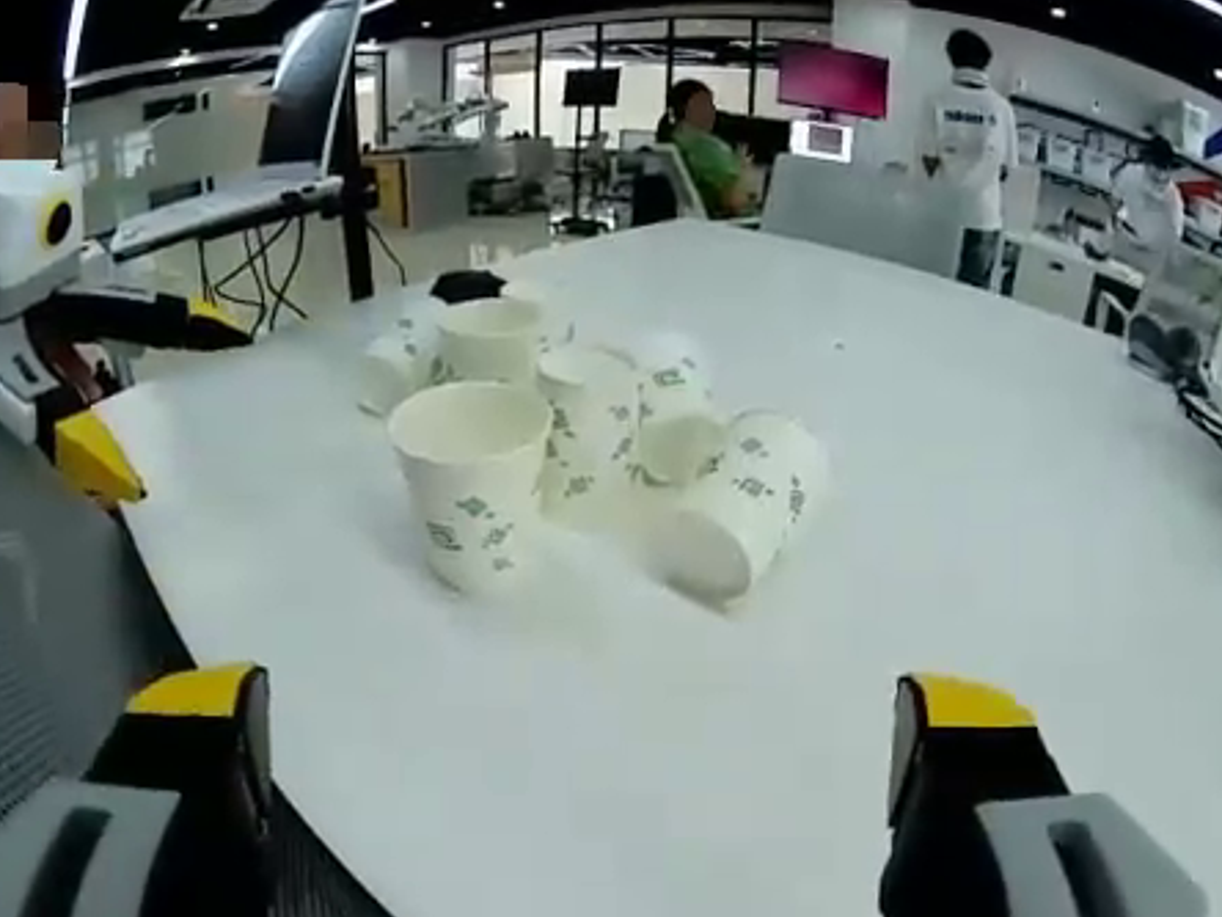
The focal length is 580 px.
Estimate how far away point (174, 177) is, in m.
4.026
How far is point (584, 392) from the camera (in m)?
0.291
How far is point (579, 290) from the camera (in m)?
0.724
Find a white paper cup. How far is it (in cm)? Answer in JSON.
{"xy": [494, 422], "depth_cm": 28.2}
